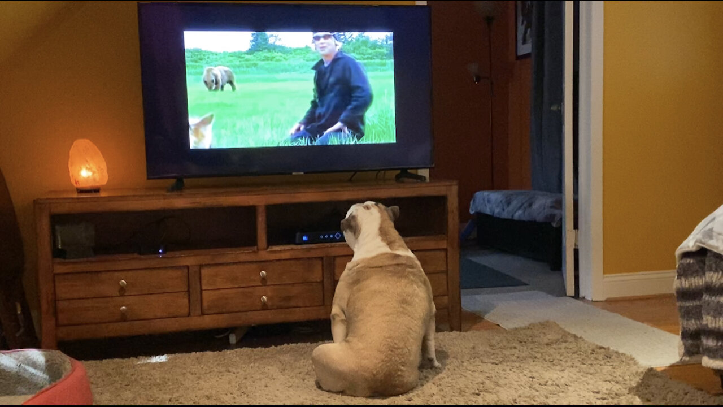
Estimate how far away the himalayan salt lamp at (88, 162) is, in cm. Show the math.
Edge pixels: (88, 139), (88, 193)
Actual size ≈ 21.9 cm
Apparent size = 193 - 139 = 54 px
Focal length ≈ 690 px
Distance = focal length * actual size / apparent size = 690 * 21.9 / 54 = 279.8 cm
